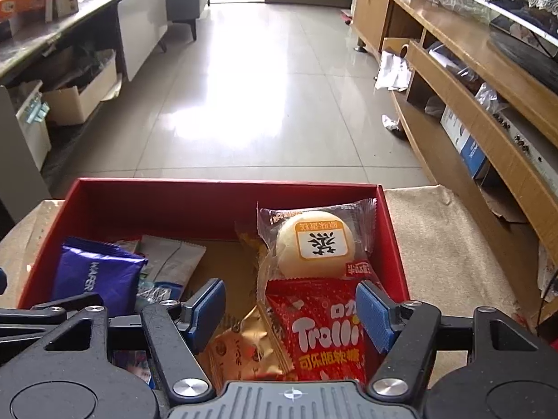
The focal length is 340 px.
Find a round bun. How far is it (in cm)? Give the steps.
Pixel: (315, 243)
Edge pixels: (275, 244), (354, 243)
Size in the image = sqrt((354 - 275)^2 + (244 - 243)^2) = 79 px
True size ≈ 5.5 cm
Depth = focal length * true size / size in the image = 340 * 5.5 / 79 = 23.7 cm
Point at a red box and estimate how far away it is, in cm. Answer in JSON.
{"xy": [100, 208], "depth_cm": 28.3}
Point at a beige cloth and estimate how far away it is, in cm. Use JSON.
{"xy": [453, 272], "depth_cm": 30.4}
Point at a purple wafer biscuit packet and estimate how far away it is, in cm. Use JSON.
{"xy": [90, 266], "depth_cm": 20.6}
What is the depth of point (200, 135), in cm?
90.2
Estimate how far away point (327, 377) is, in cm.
19.9
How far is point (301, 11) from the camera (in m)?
2.005
